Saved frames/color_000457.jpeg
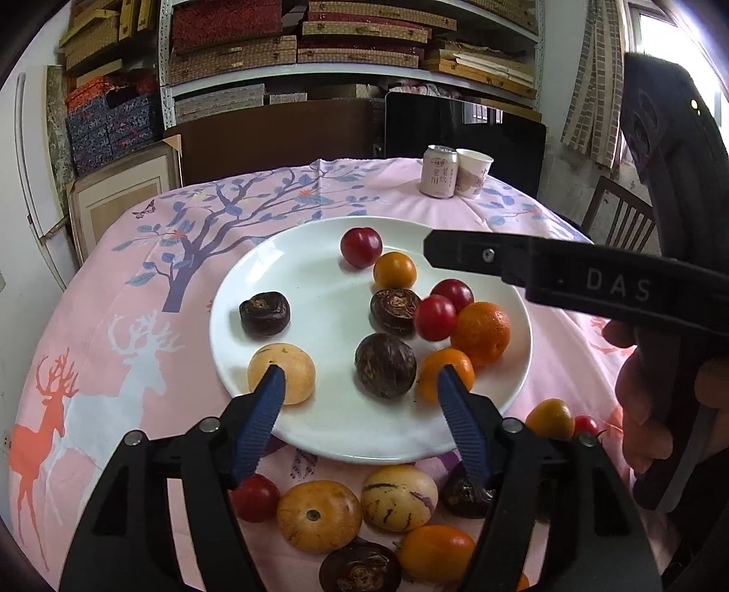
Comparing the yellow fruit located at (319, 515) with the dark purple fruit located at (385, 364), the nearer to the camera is the yellow fruit.
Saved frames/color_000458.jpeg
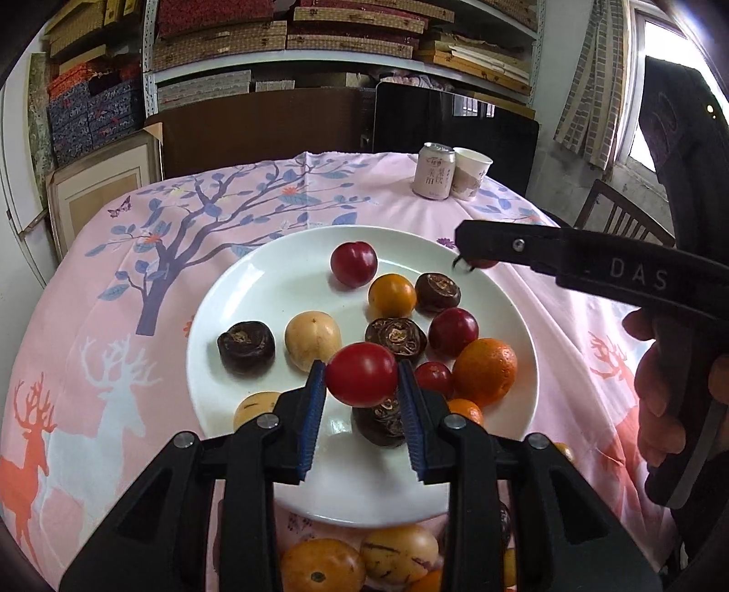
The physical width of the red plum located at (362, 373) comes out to 29 millimetres.
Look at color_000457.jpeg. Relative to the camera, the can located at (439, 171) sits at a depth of 436 millimetres.
